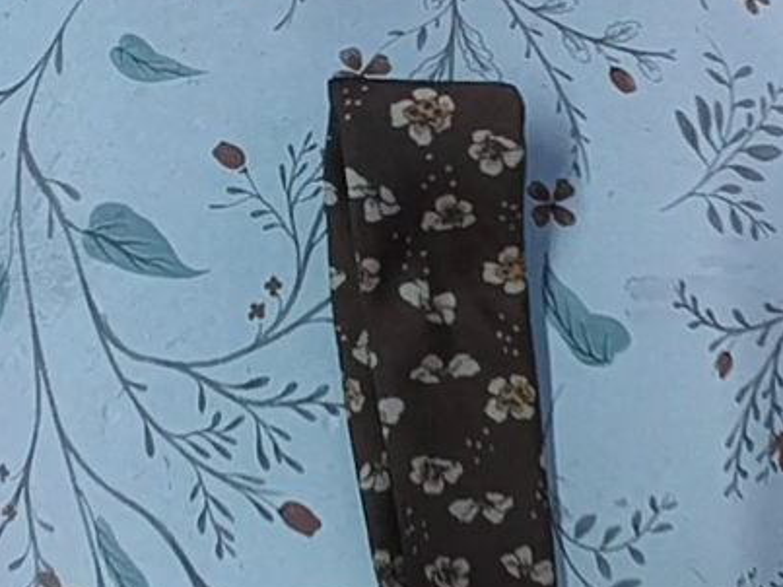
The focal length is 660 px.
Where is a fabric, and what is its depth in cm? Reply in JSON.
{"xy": [424, 162], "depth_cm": 12.0}
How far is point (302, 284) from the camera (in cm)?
14.2
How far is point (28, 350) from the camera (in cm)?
13.0
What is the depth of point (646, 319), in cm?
15.4
